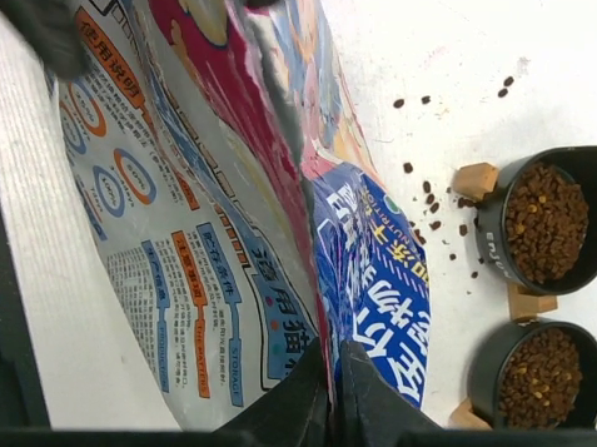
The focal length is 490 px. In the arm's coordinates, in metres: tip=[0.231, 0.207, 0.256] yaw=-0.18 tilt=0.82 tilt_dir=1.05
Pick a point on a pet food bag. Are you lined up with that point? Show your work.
Pet food bag: pixel (253, 238)
Spot straight below the gripper: (231, 281)
Offset right in the picture ≈ -0.022 m, ignoring height (the point only appears right of the landing spot because of the viewpoint)
Offset up in the picture ≈ 0.034 m
Picture right, in the arm's axes = (cos(yaw), sin(yaw)) = (cos(-0.18), sin(-0.18)) = (0.984, -0.179)
Picture up, in the arm's axes = (-sin(yaw), cos(yaw)) = (0.179, 0.984)
Move = offset right × picture right + offset up × picture up = -0.022 × (0.984, -0.179) + 0.034 × (0.179, 0.984) = (-0.016, 0.037) m
Target = tip + move = (0.231, 0.207) + (-0.016, 0.037) = (0.215, 0.244) m
Distance to move = √((-0.016)² + 0.037²) = 0.040 m
Lined up (within 0.02 m)? 0.040 ≥ 0.02, so no
